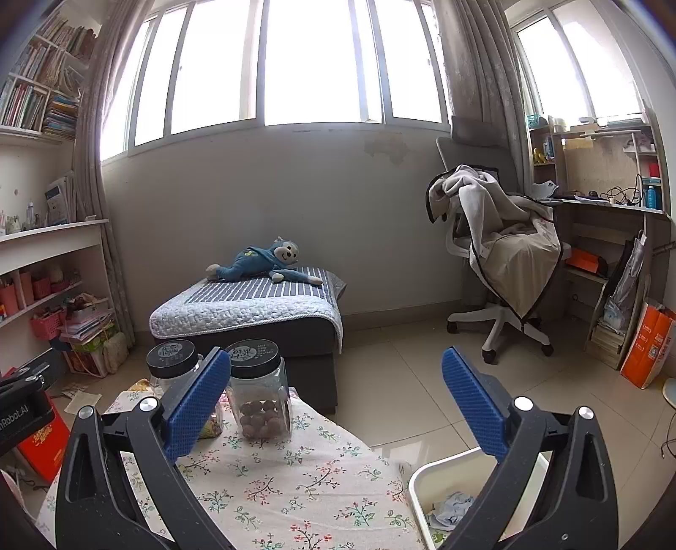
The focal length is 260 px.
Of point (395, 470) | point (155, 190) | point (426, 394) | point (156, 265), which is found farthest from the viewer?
point (156, 265)

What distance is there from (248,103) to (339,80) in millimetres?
488

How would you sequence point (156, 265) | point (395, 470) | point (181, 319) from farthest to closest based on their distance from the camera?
point (156, 265) → point (181, 319) → point (395, 470)

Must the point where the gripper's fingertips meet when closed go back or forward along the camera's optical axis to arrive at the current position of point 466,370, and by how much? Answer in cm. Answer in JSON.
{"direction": "back", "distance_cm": 3.4}

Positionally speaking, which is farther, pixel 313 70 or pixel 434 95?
pixel 434 95

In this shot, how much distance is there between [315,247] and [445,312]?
825 millimetres

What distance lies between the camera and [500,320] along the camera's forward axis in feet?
3.35

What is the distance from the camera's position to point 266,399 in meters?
0.35

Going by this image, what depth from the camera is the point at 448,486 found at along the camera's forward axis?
0.28 metres

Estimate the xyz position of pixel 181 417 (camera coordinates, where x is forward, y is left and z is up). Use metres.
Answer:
(0.069, 0.054, -0.049)

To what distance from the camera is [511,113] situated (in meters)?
1.00

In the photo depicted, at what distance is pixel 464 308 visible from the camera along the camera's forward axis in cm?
137.3

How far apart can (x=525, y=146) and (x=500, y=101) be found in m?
0.30

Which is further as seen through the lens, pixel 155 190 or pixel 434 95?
pixel 434 95

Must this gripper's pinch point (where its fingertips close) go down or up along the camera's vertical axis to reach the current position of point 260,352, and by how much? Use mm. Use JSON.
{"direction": "down", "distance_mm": 78}

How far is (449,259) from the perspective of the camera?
1.35 metres

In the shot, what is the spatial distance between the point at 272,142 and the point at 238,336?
0.90 meters

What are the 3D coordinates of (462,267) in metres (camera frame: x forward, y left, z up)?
(1.369, -0.704, 0.056)

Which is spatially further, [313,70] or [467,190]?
[313,70]

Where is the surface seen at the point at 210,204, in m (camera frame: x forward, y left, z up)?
(1.083, 0.596, 0.340)

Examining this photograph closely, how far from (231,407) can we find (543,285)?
0.97 m

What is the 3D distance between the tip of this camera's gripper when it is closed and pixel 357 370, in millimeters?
925

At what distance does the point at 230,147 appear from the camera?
1.04m

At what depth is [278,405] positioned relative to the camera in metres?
0.36

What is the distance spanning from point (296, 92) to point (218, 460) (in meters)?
1.44

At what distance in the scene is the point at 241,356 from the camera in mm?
360

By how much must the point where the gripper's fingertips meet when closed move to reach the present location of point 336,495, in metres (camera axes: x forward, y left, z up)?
(0.132, 0.004, -0.258)
